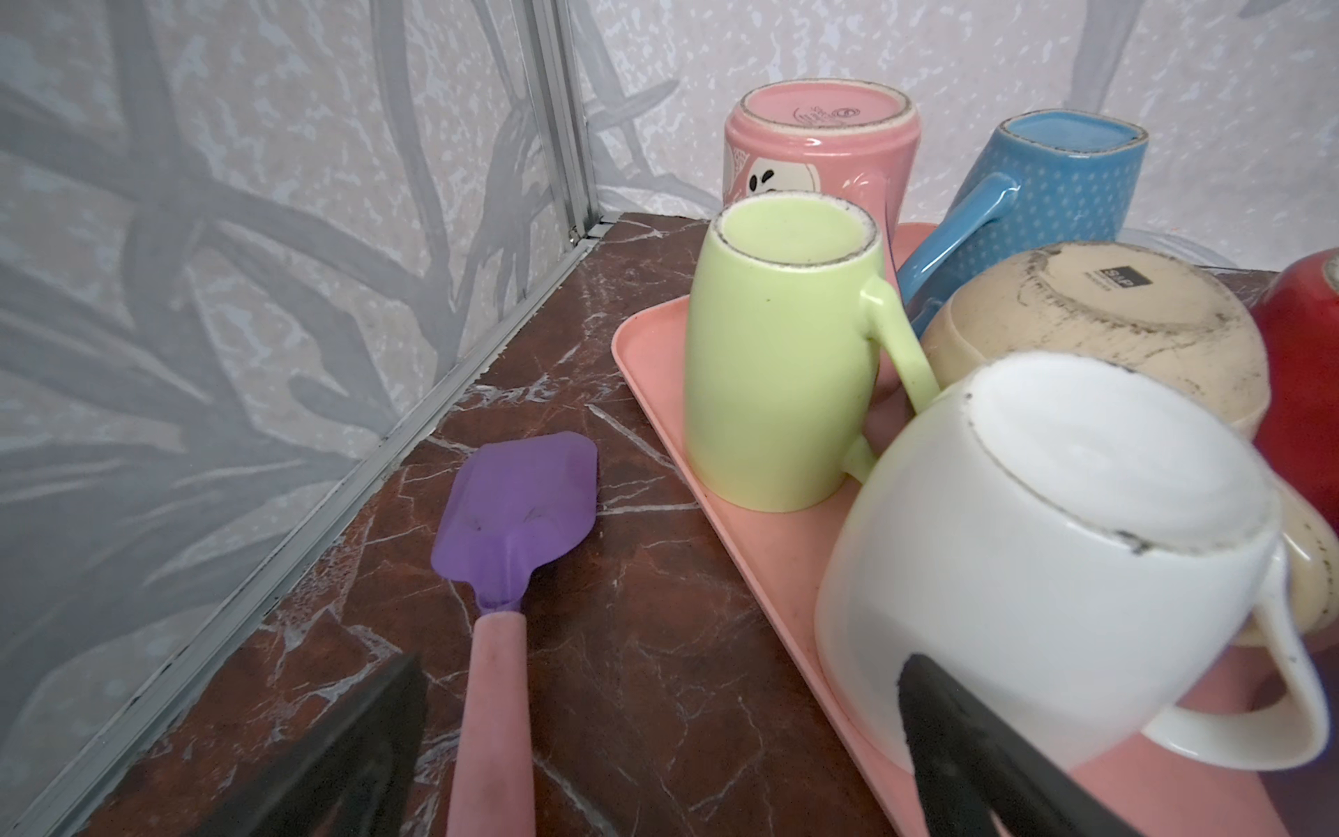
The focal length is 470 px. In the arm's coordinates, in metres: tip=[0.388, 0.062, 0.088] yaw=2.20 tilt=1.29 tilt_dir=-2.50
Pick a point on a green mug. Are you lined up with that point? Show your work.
Green mug: pixel (797, 312)
Where the gripper would land if lowered straight down: (681, 786)
Gap right in the image: about 0.045 m
Gap up in the image: about 0.097 m
Image right, in the arm's axes = (cos(yaw), sin(yaw)) = (cos(2.20), sin(2.20)) = (-0.589, 0.808)
Image up, in the arm's axes = (-sin(yaw), cos(yaw)) = (-0.808, -0.589)
Move = gap right * image right + gap up * image up = 0.045 * (-0.589, 0.808) + 0.097 * (-0.808, -0.589) = (-0.105, -0.021) m
Goal = tip + move = (0.388, 0.062) + (-0.105, -0.021) = (0.283, 0.041) m
Length of the move = sqrt((-0.105)^2 + (-0.021)^2) = 0.107 m
Lined up (within 0.02 m)? 0.107 >= 0.02, so no
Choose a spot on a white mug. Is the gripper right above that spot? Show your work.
White mug: pixel (1057, 550)
Where the gripper would land if lowered straight down: (681, 786)
Gap right in the image: about 0.073 m
Gap up in the image: about 0.011 m
Image right, in the arm's axes = (cos(yaw), sin(yaw)) = (cos(2.20), sin(2.20)) = (-0.589, 0.808)
Image up, in the arm's axes = (-sin(yaw), cos(yaw)) = (-0.808, -0.589)
Move = gap right * image right + gap up * image up = 0.073 * (-0.589, 0.808) + 0.011 * (-0.808, -0.589) = (-0.052, 0.053) m
Goal = tip + move = (0.388, 0.062) + (-0.052, 0.053) = (0.336, 0.115) m
Length of the move = sqrt((-0.052)^2 + 0.053^2) = 0.074 m
Lined up (within 0.02 m)? 0.074 >= 0.02, so no
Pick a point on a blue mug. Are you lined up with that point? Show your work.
Blue mug: pixel (1048, 187)
Where the gripper would land if lowered straight down: (681, 786)
Gap right in the image: about 0.163 m
Gap up in the image: about 0.167 m
Image right, in the arm's axes = (cos(yaw), sin(yaw)) = (cos(2.20), sin(2.20)) = (-0.589, 0.808)
Image up, in the arm's axes = (-sin(yaw), cos(yaw)) = (-0.808, -0.589)
Move = gap right * image right + gap up * image up = 0.163 * (-0.589, 0.808) + 0.167 * (-0.808, -0.589) = (-0.231, 0.033) m
Goal = tip + move = (0.388, 0.062) + (-0.231, 0.033) = (0.157, 0.095) m
Length of the move = sqrt((-0.231)^2 + 0.033^2) = 0.233 m
Lined up (within 0.02 m)? 0.233 >= 0.02, so no
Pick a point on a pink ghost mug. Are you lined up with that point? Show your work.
Pink ghost mug: pixel (816, 134)
Where the gripper would land if lowered straight down: (681, 786)
Gap right in the image: about 0.065 m
Gap up in the image: about 0.173 m
Image right, in the arm's axes = (cos(yaw), sin(yaw)) = (cos(2.20), sin(2.20)) = (-0.589, 0.808)
Image up, in the arm's axes = (-sin(yaw), cos(yaw)) = (-0.808, -0.589)
Move = gap right * image right + gap up * image up = 0.065 * (-0.589, 0.808) + 0.173 * (-0.808, -0.589) = (-0.178, -0.049) m
Goal = tip + move = (0.388, 0.062) + (-0.178, -0.049) = (0.210, 0.013) m
Length of the move = sqrt((-0.178)^2 + (-0.049)^2) = 0.185 m
Lined up (within 0.02 m)? 0.185 >= 0.02, so no
